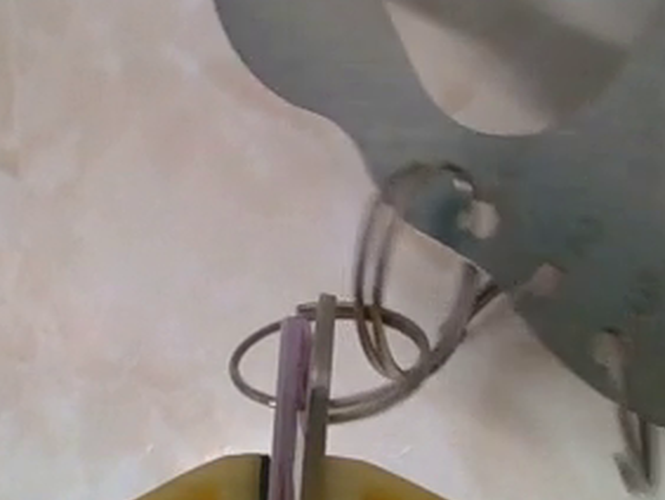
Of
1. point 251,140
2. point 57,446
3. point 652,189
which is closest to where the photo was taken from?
point 652,189

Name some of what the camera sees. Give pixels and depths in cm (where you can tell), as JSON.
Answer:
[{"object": "keyring", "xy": [376, 310]}, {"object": "small wire ring", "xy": [347, 362]}, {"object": "key", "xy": [295, 402], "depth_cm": 8.0}]

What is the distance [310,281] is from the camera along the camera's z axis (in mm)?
139

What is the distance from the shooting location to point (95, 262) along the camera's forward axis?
0.161 meters

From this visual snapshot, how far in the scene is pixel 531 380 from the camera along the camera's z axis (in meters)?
0.123

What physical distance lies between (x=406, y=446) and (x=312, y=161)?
0.140 ft

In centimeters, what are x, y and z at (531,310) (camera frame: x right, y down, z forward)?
(2.5, 0.7, 12.2)

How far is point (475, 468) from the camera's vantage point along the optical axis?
5.05 inches

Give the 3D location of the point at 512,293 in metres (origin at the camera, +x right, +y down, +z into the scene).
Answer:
(0.023, 0.005, 0.123)

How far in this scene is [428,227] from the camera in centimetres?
12.8

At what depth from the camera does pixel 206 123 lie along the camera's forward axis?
0.146m

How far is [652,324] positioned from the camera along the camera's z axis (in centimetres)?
11.3

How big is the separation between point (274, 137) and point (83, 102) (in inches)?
1.61

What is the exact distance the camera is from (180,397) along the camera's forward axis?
0.153 metres

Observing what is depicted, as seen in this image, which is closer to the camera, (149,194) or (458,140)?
(458,140)

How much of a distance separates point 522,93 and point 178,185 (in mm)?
59

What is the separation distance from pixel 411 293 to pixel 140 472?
61mm
